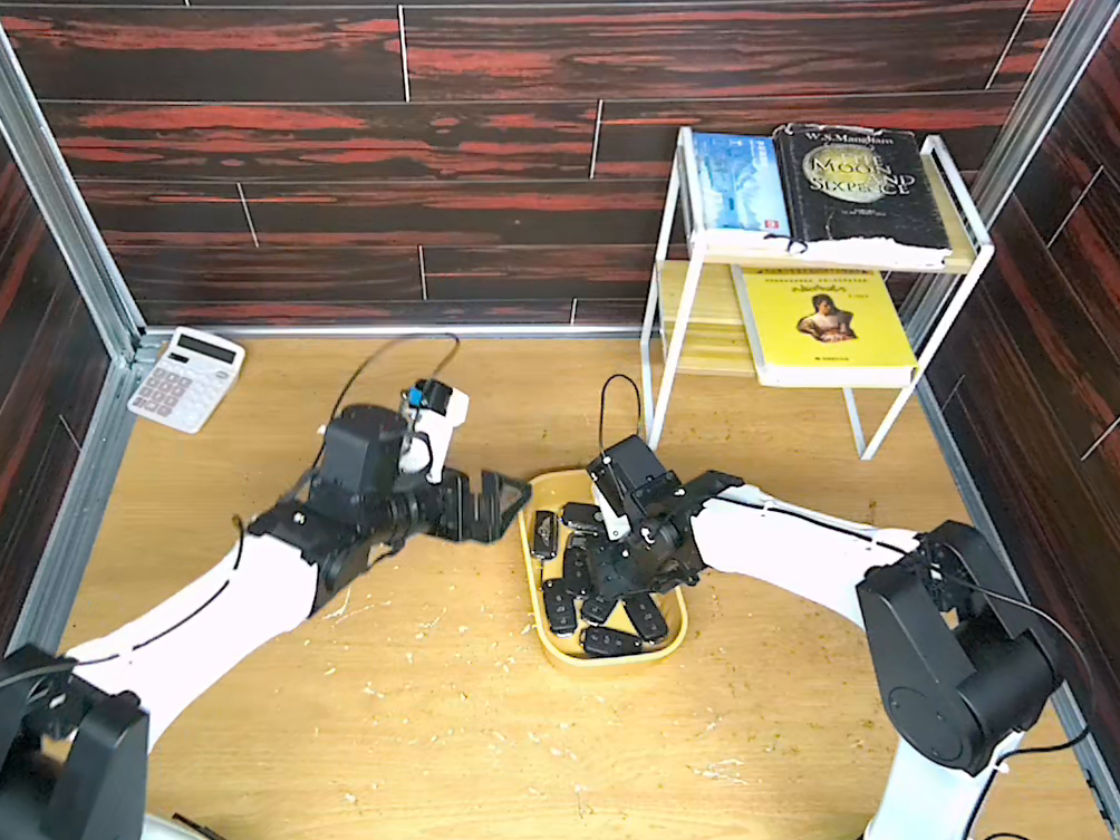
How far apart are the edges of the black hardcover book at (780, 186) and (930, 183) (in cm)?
16.0
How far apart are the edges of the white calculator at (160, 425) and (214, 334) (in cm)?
15.0
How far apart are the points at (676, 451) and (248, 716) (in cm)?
62.3
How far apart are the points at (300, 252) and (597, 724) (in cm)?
72.4
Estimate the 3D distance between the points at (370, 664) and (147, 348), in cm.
64.2
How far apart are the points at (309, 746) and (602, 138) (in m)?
0.77
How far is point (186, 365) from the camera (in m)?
1.17
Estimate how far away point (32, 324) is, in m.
1.04
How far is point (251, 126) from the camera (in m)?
1.00
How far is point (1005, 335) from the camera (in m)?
1.04
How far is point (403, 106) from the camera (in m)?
0.96
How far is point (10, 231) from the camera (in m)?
0.98
